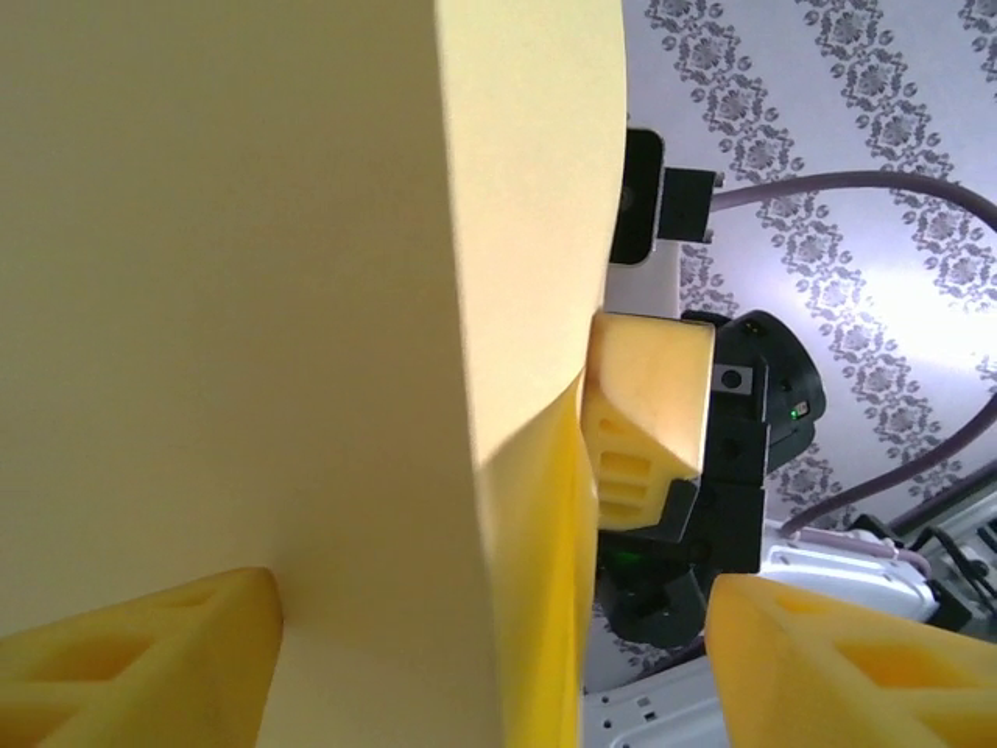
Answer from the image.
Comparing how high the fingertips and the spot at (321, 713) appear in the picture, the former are higher.
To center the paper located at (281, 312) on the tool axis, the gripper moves 3.0cm left and 4.3cm up.
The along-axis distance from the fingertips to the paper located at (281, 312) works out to 1.1cm.
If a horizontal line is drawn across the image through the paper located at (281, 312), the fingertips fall below it.
